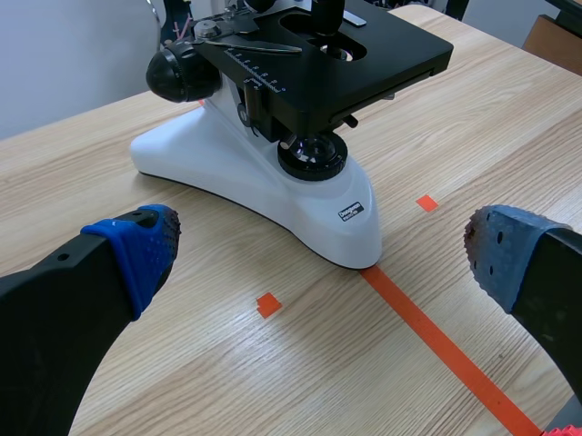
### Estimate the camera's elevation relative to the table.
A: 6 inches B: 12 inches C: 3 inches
B

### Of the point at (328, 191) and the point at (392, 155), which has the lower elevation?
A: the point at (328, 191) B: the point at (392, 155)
B

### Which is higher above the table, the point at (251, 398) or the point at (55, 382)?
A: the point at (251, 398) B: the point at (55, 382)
B

